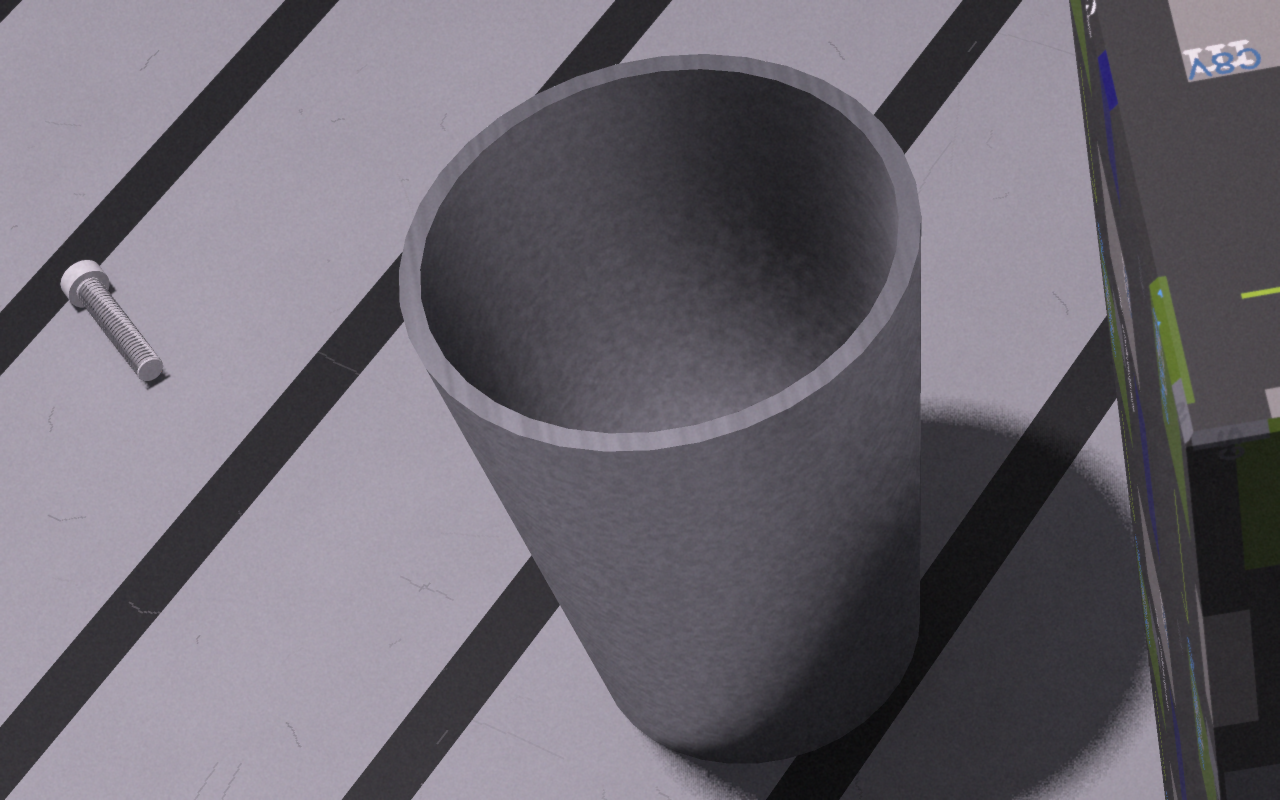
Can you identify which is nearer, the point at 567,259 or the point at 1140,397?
the point at 1140,397

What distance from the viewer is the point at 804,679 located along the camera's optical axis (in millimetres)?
509

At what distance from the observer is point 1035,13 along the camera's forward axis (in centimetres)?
61.7

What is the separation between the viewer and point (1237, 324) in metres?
0.287

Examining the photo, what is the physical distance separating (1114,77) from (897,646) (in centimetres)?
22.5

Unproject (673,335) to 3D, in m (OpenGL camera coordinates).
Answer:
(0.005, 0.010, -0.530)

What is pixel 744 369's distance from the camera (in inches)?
21.07

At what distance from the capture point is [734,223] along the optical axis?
1.689ft

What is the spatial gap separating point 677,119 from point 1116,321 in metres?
0.153

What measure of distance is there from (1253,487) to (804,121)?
0.214m

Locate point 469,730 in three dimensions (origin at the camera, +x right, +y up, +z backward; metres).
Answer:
(-0.026, -0.051, -0.541)

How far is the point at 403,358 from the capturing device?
59.2 cm

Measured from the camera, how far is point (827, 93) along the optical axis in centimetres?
48.8

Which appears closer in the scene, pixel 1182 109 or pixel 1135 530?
pixel 1182 109

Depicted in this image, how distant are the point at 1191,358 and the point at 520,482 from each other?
0.649 feet

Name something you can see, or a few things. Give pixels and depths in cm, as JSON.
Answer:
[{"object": "cup", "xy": [683, 314], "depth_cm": 52.8}]

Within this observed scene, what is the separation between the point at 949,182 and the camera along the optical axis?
59.5cm

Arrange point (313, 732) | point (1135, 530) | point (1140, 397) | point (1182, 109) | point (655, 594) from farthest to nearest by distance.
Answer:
1. point (313, 732)
2. point (655, 594)
3. point (1135, 530)
4. point (1140, 397)
5. point (1182, 109)
